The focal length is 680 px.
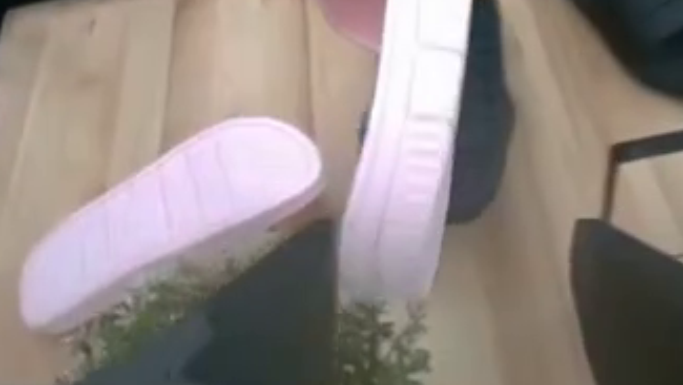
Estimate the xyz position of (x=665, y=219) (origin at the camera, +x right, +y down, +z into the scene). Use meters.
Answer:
(0.229, 0.020, 0.468)

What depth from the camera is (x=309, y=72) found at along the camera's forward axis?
61.6 cm

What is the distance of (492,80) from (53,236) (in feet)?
1.15

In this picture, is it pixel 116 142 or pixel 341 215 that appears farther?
pixel 116 142

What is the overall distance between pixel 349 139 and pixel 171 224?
6.28 inches

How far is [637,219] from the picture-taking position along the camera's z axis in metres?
0.47

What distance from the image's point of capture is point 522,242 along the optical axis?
19.16 inches

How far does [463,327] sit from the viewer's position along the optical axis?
0.47 metres

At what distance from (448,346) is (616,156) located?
20.2 centimetres

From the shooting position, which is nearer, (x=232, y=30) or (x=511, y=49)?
(x=511, y=49)

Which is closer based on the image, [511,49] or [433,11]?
[433,11]

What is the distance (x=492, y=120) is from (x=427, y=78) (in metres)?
0.26

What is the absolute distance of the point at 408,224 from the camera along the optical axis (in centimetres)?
19.6

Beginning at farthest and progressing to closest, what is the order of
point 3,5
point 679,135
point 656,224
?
1. point 3,5
2. point 656,224
3. point 679,135

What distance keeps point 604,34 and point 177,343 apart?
1.818ft

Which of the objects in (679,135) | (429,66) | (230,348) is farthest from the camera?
(679,135)

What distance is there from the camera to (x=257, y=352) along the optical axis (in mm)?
67

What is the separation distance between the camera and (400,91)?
0.20 metres

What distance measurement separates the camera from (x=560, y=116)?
53.1cm

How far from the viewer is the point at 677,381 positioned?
0.07 meters

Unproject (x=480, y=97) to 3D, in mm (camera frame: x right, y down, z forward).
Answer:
(98, -66, 469)

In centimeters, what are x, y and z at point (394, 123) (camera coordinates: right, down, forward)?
(1.6, -2.0, 19.7)

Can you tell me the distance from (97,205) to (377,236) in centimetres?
39.0
